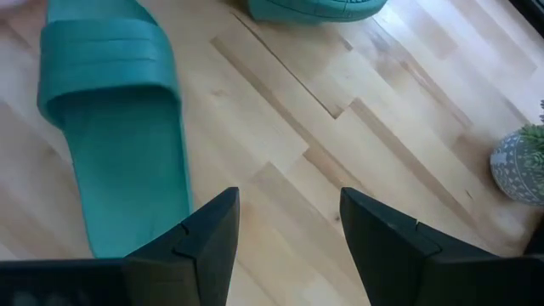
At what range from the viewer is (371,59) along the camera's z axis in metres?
0.34

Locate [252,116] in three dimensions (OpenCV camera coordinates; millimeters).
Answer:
(-19, -37, 291)

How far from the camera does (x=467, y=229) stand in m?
0.32

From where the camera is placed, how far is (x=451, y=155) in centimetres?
33.4

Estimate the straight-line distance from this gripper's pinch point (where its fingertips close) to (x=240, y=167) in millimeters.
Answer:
176

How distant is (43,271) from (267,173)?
251 mm

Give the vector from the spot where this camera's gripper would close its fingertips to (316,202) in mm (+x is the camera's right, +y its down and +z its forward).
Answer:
(37, 34, 180)

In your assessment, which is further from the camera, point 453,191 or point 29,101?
point 453,191

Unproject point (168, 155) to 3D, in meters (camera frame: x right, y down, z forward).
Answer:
(-0.088, 0.003, 0.239)

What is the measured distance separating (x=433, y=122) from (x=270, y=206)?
22.7 cm

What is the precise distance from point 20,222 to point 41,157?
0.06 m

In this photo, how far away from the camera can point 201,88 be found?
285mm

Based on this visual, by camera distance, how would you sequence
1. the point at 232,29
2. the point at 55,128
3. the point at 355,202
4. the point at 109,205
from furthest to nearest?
the point at 232,29 → the point at 55,128 → the point at 109,205 → the point at 355,202

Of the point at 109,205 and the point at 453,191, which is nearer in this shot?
the point at 109,205

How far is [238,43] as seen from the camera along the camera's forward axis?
30.2 cm

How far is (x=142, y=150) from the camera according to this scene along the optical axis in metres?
0.23

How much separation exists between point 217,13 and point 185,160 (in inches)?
6.71

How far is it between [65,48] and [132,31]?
0.05 m

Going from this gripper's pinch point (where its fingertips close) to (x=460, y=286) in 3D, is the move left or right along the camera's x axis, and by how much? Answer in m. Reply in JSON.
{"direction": "right", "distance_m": 0.023}

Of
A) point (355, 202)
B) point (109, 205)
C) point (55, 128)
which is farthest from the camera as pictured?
point (55, 128)

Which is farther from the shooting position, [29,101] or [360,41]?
[360,41]

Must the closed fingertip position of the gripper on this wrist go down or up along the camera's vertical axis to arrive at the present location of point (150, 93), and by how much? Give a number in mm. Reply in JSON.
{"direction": "up", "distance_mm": 70}

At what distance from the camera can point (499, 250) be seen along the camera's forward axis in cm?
32.2

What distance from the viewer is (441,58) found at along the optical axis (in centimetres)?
36.1

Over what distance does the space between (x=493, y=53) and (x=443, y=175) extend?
0.660 ft

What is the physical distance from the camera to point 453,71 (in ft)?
1.18

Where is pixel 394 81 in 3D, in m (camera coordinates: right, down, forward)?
(0.152, -0.087, 0.338)
